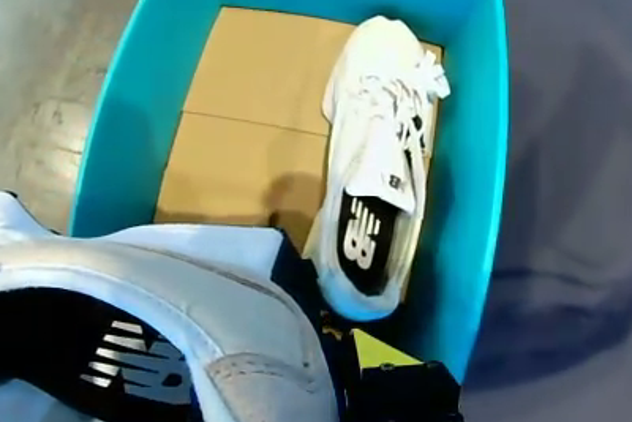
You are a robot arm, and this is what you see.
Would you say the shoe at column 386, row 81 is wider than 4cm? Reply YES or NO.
YES

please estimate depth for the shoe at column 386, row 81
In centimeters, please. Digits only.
26.1

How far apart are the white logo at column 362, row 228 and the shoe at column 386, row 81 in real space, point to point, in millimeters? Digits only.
128

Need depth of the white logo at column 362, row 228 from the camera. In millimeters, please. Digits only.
293

